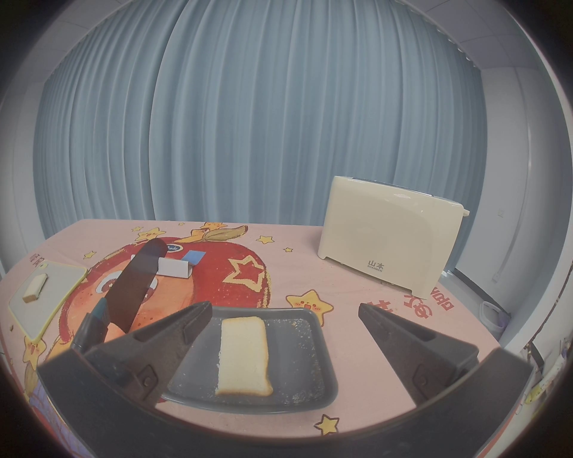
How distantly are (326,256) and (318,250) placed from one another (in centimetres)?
1.9

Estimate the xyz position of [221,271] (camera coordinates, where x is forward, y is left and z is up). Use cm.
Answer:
(23.8, 10.6, -6.9)

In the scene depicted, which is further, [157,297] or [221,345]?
[157,297]

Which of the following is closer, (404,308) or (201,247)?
(404,308)

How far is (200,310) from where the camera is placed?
7.8cm

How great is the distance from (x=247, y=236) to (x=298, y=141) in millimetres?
694

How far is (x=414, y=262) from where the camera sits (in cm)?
19.2

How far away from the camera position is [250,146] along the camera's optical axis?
30.67 inches

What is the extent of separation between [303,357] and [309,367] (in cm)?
1.2

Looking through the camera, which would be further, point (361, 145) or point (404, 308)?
point (361, 145)

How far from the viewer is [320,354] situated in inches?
4.82

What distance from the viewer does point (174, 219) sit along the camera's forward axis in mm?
898

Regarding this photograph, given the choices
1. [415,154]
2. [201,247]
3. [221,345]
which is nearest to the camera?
[221,345]

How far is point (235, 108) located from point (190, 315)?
978 millimetres

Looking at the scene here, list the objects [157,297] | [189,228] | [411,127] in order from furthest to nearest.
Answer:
1. [411,127]
2. [189,228]
3. [157,297]

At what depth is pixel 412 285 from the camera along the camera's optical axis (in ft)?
0.65

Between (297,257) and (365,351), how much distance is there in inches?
7.75

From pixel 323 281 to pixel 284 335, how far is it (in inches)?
4.56

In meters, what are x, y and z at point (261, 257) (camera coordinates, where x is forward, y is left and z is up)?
(0.289, 0.046, -0.054)

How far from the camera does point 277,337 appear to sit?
0.14m

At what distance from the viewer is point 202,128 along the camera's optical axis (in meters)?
0.75

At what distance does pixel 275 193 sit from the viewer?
895mm

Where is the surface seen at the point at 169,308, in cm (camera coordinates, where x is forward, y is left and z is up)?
(15.4, 14.8, -10.1)
